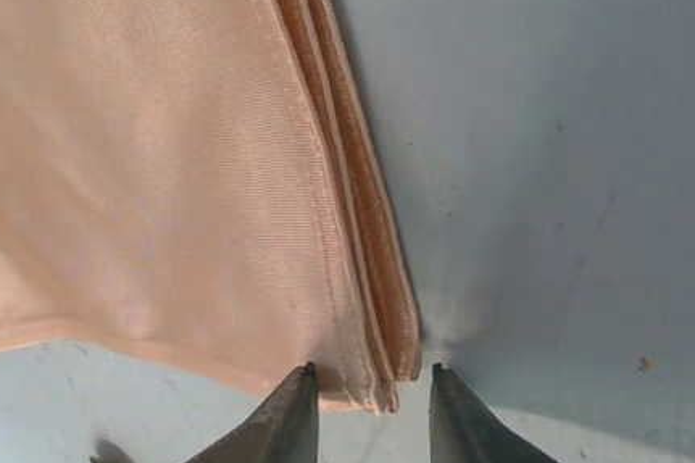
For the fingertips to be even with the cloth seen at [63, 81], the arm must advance 67 mm.
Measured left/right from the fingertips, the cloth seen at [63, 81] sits 75 mm to the left.
